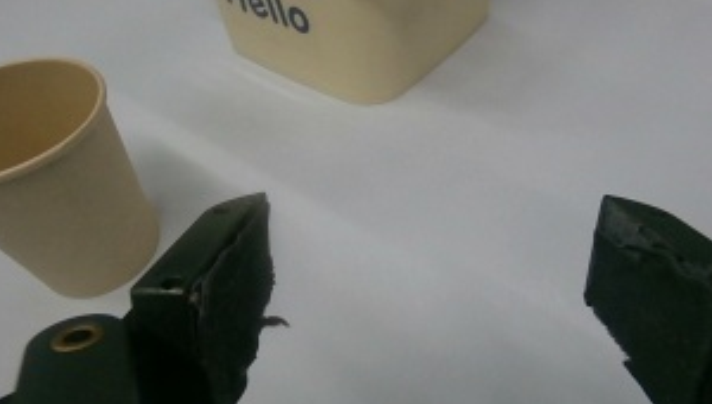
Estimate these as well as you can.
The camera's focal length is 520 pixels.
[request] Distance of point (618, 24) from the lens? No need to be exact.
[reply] About 33 centimeters
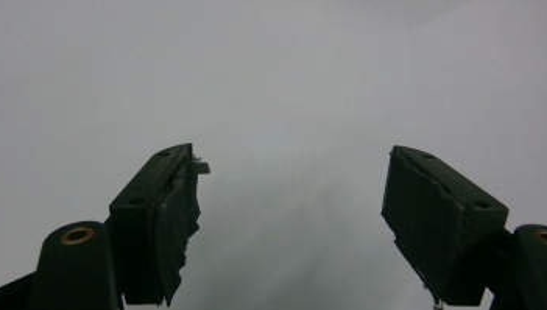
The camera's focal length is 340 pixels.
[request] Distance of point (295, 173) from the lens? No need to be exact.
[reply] About 19 centimeters
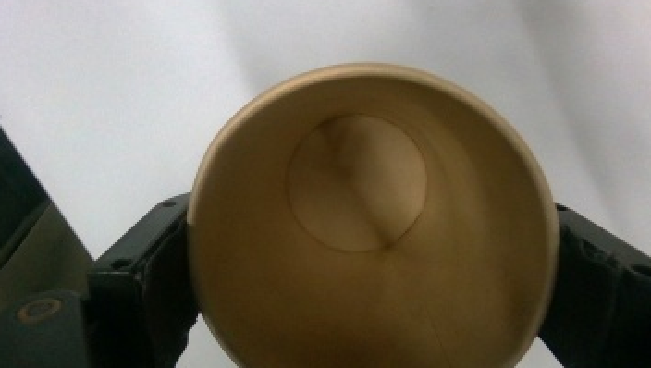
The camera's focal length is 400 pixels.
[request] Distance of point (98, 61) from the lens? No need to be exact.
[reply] About 16 centimeters
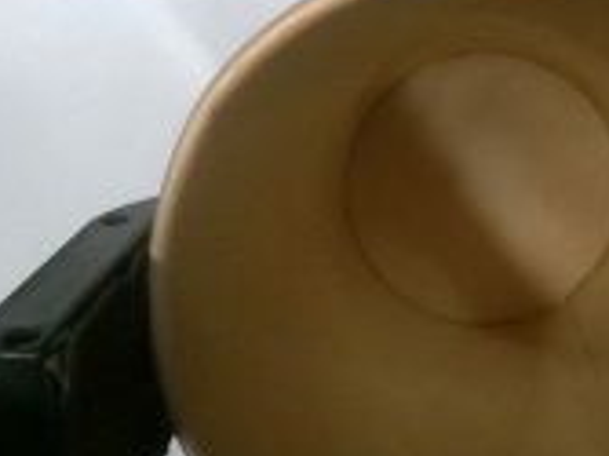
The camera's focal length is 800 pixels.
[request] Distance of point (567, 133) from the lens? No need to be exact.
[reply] About 14 centimeters
